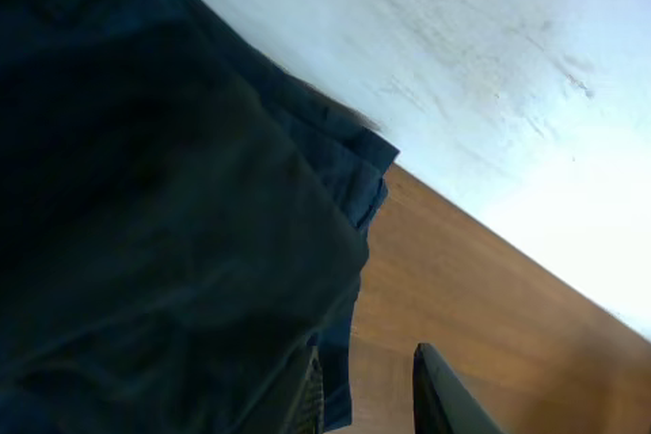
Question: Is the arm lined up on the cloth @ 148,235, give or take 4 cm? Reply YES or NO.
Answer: NO

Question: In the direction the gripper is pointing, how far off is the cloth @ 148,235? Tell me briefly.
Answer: That'd be 8.7 cm.

